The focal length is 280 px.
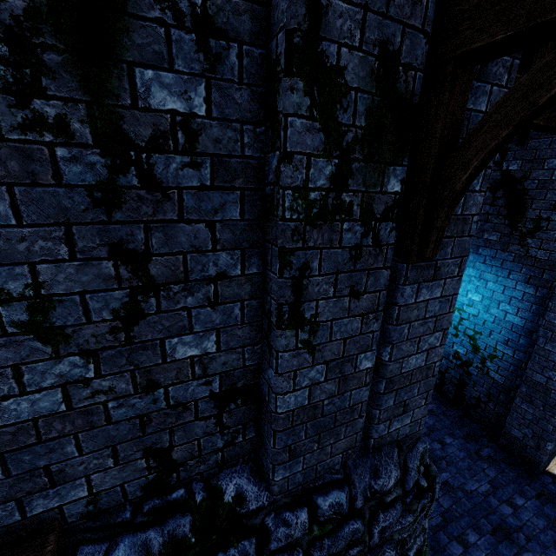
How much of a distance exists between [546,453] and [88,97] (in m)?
9.16

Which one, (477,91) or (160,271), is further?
(477,91)

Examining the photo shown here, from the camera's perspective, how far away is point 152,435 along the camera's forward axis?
207cm

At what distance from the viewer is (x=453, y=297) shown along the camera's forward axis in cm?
264

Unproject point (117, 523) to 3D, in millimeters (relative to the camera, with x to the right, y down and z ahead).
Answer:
(-1209, 1852, 2098)

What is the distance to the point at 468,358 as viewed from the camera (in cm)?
739

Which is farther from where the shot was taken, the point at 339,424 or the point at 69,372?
the point at 339,424

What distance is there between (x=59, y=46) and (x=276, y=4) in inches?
41.6

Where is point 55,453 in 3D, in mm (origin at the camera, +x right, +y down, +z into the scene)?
(-1447, 1137, 1806)

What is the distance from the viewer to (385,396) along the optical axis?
268 cm

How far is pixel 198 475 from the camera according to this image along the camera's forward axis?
2.38m

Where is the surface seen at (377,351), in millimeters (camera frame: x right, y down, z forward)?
(927, 684, 2590)

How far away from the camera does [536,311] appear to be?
5.96 meters

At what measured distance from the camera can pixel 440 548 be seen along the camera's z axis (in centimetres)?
476

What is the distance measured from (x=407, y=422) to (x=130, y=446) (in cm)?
267

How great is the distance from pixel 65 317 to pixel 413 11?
8.69 ft

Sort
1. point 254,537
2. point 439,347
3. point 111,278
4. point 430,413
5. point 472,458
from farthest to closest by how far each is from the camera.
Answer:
point 430,413, point 472,458, point 439,347, point 254,537, point 111,278

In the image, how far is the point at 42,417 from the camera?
1.71m

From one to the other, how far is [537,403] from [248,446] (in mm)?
6733

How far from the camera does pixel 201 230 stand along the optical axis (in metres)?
1.76

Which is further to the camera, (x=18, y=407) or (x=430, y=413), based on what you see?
(x=430, y=413)

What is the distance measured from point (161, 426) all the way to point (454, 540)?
5986 millimetres

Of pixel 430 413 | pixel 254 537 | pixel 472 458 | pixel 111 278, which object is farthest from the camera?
pixel 430 413
